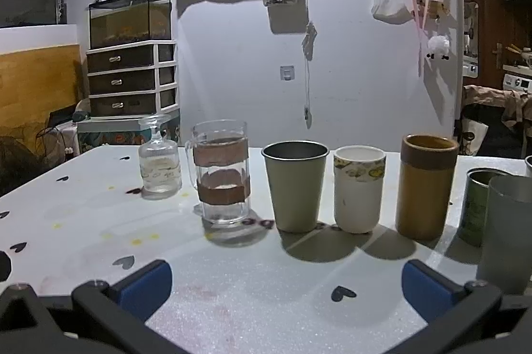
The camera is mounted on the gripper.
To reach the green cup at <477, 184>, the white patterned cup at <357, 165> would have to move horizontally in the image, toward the right.
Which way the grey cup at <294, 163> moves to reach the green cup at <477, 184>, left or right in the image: right.
